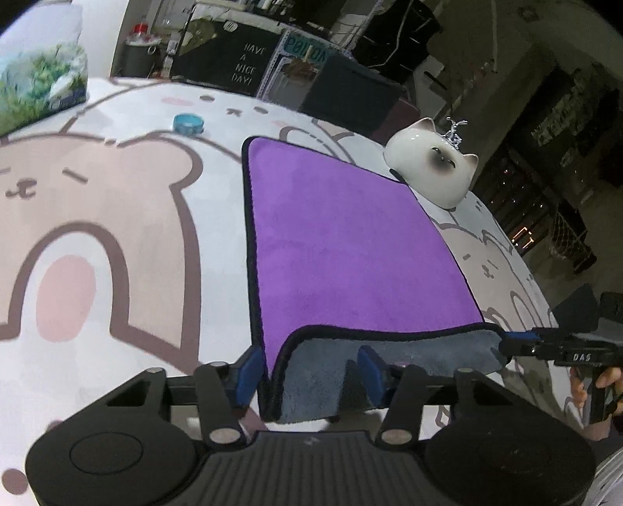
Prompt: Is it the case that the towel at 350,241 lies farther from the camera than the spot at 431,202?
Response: no

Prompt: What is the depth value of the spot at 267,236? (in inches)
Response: approximately 9.2 inches

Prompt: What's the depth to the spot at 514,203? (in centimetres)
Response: approximately 230.2 centimetres

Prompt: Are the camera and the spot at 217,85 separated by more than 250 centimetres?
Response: no

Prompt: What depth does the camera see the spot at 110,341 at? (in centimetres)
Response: approximately 13.4 centimetres

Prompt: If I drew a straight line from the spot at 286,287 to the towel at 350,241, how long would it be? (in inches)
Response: approximately 3.9 inches

